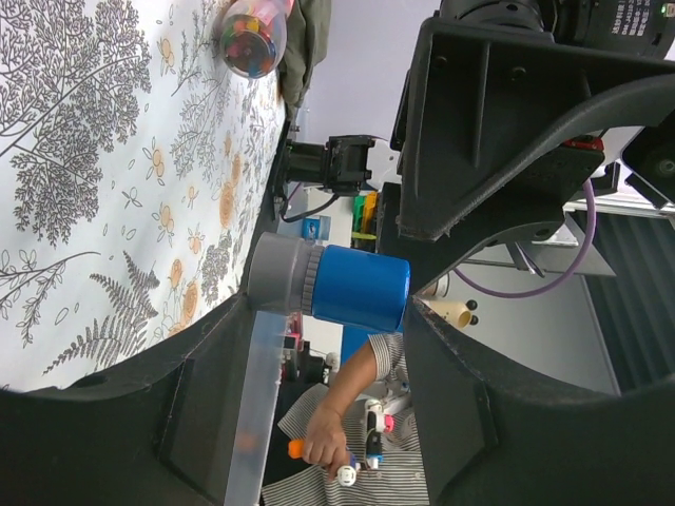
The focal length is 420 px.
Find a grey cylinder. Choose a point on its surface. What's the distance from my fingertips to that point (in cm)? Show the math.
Where the fingertips would meet: pixel (325, 307), depth: about 14.9 cm
Grey cylinder: pixel (285, 264), depth: about 13.9 cm
Ahead = object depth - fingertip depth = 13.9 - 14.9 = -1.0 cm
Right of the fingertips: about -1.3 cm
Down from the fingertips: about -1.6 cm
Straight-line distance = sqrt(ahead^2 + right^2 + down^2) = sqrt((-1.0)^2 + (-1.3)^2 + (-1.6)^2) = 2.3 cm
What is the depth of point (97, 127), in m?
0.175
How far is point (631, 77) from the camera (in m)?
0.154
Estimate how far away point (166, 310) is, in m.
0.269
